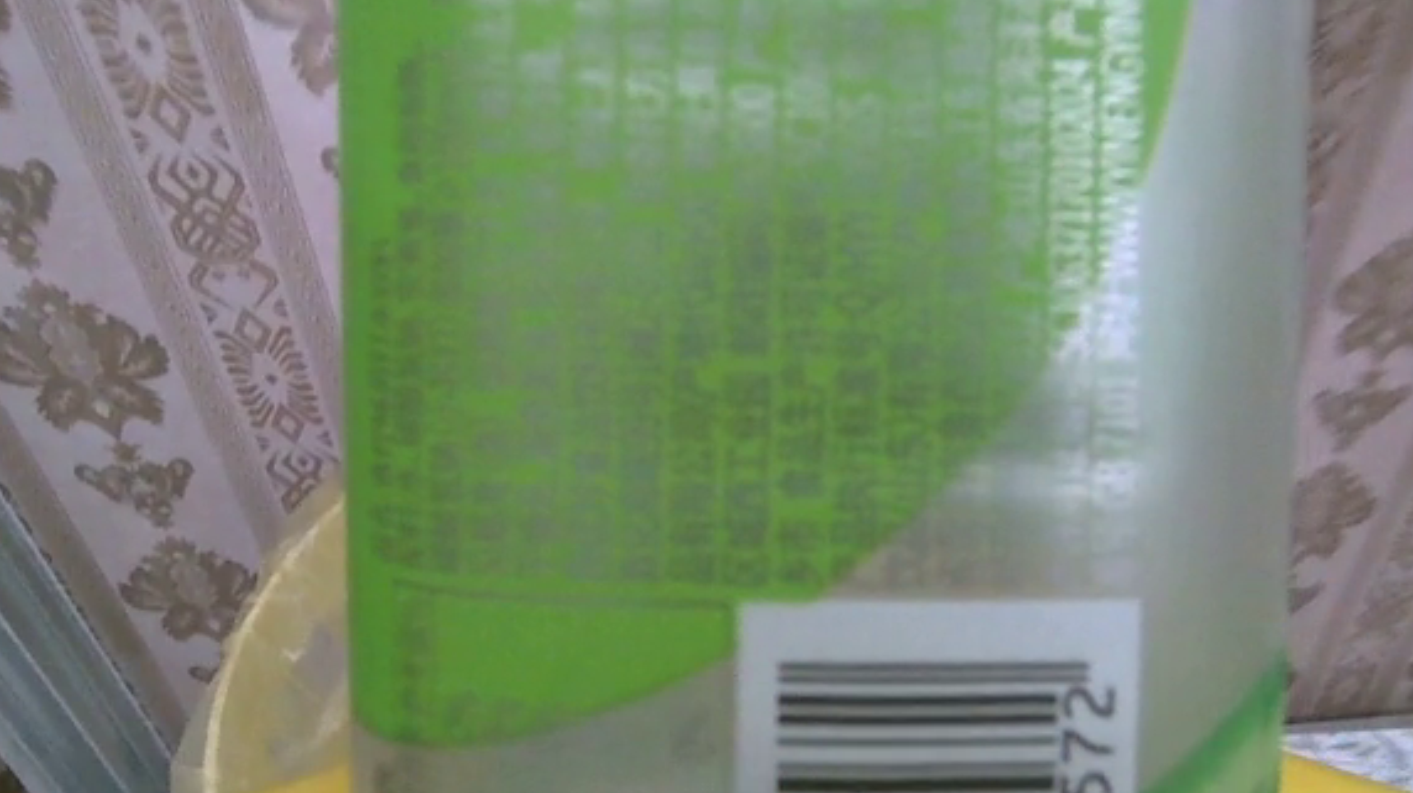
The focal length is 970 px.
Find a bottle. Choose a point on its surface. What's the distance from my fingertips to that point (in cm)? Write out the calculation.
Where the fingertips would meet: at (800, 758), depth ≈ 9.4 cm
Bottle: at (826, 176), depth ≈ 4.7 cm
Forward = object depth - fingertip depth = 4.7 - 9.4 = -4.7 cm
Right of the fingertips ≈ 0.0 cm
Down from the fingertips ≈ -4.6 cm
Distance = √(forward² + right² + down²) = √((-4.7)² + 0.0² + (-4.6)²) = 6.6 cm
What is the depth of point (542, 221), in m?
0.047
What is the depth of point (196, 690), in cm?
50.2
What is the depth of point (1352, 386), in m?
0.455
